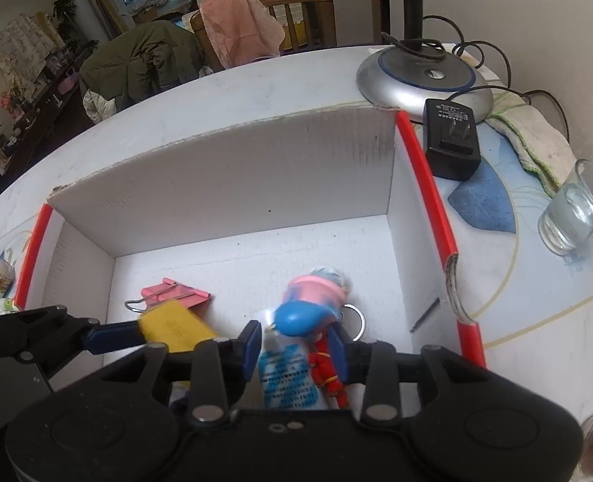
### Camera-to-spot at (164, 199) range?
~20.5 cm

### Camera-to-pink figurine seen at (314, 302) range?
~14.3 cm

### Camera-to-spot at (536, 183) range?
~22.7 cm

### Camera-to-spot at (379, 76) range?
~30.1 cm

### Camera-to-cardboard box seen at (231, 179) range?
~19.6 cm

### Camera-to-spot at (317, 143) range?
~17.3 cm

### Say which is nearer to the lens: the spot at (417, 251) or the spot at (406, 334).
The spot at (417, 251)

